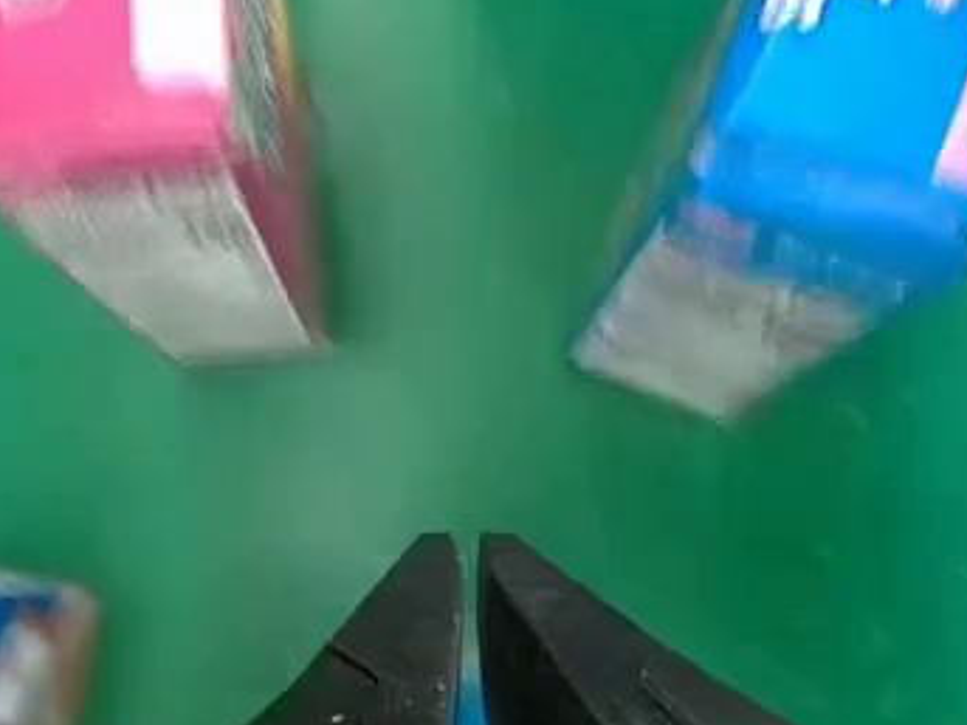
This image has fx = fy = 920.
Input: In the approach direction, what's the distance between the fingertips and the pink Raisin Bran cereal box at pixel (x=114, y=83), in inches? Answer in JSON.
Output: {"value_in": 1.6}
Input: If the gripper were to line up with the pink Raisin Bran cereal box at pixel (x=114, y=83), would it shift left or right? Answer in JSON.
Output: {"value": "left"}
